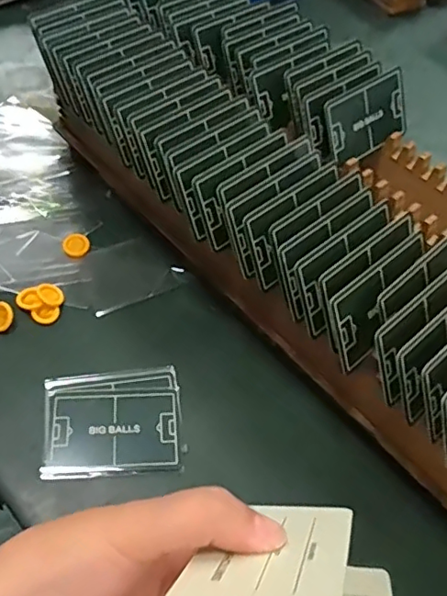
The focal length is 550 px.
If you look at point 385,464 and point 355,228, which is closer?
point 355,228

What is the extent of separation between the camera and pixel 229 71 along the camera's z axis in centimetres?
42.5

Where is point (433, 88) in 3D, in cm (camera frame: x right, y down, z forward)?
(21.5, -21.5, 57.8)

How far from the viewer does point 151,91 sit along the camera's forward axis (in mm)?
379

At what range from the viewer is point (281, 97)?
0.417 m

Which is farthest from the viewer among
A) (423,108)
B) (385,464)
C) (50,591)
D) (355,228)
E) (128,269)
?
(423,108)

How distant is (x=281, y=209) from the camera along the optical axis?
331 mm

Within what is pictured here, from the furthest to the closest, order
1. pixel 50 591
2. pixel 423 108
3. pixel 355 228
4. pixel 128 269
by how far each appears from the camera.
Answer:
pixel 423 108 > pixel 128 269 > pixel 355 228 > pixel 50 591

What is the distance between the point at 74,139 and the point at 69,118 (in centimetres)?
1.7

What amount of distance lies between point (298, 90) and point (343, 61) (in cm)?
5.4

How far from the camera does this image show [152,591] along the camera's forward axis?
0.221m

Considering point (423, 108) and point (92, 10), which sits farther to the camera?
point (423, 108)

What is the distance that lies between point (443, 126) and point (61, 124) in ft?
1.192

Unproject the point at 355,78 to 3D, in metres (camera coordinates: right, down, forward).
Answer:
(0.097, -0.162, 0.411)

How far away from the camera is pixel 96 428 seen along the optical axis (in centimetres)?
34.8

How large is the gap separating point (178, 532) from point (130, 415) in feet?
0.548

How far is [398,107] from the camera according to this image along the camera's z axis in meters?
0.429

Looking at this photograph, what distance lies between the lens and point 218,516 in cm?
19.8

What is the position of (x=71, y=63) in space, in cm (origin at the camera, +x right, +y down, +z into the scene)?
(-11.1, -17.0, 38.9)

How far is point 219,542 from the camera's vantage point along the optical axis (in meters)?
0.195

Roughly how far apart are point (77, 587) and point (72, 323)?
23.0 centimetres

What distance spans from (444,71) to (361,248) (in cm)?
38.8
